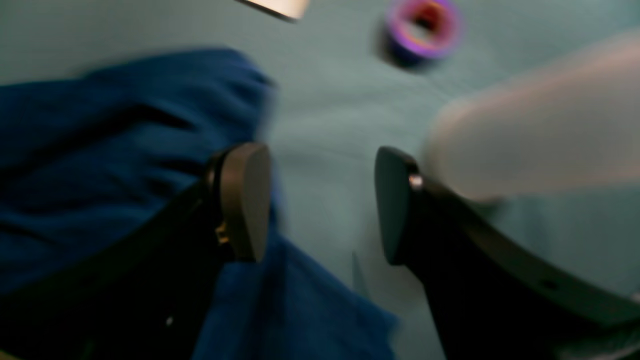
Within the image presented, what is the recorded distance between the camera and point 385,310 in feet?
0.652

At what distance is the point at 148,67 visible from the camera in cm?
19.0

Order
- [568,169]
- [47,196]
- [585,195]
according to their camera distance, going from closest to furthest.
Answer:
[568,169] → [47,196] → [585,195]

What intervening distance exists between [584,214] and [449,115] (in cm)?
14.0

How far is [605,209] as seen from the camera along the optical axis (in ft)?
0.740

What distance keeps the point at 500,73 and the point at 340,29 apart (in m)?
0.138

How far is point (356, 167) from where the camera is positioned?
8.04 inches

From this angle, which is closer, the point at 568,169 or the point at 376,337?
the point at 568,169

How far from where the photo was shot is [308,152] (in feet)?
0.659

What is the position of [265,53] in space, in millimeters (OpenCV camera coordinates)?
(-41, -95, 204)

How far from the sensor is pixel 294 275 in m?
0.191

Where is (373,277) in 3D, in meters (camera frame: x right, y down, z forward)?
(0.038, 0.071, 0.199)

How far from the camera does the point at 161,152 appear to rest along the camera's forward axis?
0.186m

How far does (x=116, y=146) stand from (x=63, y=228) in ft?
0.201

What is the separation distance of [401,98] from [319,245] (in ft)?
0.423

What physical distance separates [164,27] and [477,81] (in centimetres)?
24.5

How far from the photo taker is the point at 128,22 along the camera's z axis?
19.5cm

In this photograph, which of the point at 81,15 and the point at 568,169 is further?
the point at 81,15

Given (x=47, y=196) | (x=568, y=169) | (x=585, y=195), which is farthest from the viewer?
(x=585, y=195)

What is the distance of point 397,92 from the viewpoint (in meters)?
0.214

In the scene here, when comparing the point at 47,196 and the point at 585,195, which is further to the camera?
the point at 585,195

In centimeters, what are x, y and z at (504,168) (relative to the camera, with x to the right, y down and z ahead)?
(10.9, -0.7, 16.2)

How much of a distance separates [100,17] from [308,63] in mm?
152
